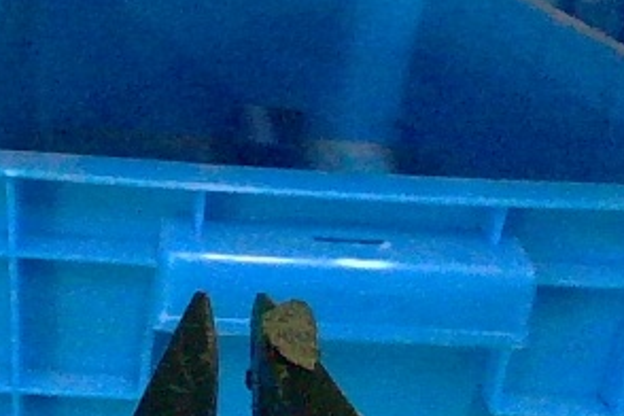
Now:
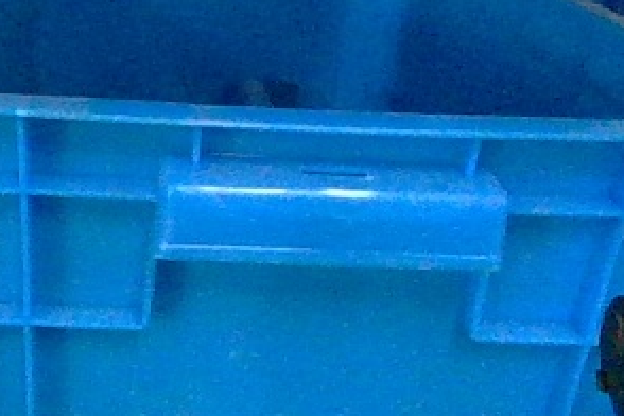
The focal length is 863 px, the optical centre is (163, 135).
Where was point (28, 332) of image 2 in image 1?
[17, 399]
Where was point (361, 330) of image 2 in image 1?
[373, 401]
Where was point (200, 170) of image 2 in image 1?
[204, 236]
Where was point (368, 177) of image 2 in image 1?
[384, 245]
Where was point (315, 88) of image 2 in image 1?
[322, 116]
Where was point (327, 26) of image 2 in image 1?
[334, 51]
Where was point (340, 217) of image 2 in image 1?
[354, 289]
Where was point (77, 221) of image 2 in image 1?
[72, 283]
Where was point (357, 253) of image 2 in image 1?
[372, 327]
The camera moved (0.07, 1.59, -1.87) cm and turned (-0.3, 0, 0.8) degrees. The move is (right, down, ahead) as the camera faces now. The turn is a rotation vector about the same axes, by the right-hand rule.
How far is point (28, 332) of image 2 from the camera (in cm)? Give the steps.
In image 1: (17, 399)
Lens distortion: small
Corrected for the turn = (17, 399) rotated by (0.3, 0, -0.8) degrees = (21, 396)
Parallax in y = 396 - 332 = 64 px
Pixels from centre = 396 - 135 = 261 px
Depth = (focal length · move down - pixels from centre · move ahead) / parallax = (863 · 1.59 - 261 · (-1.87)) / 64 = (1372.17 - (-488.07)) / 64 = 1860.24 / 64 = 29.1 cm
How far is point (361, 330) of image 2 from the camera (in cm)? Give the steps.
In image 1: (373, 401)
Lens distortion: small
Corrected for the turn = (373, 401) rotated by (0.3, 0, -0.8) degrees = (376, 393)
Parallax in y = 393 - 330 = 63 px
Pixels from centre = 393 - 135 = 258 px
Depth = (focal length · move down - pixels from centre · move ahead) / parallax = (863 · 1.59 - 258 · (-1.87)) / 63 = (1372.17 - (-482.46)) / 63 = 1854.63 / 63 = 29.4 cm
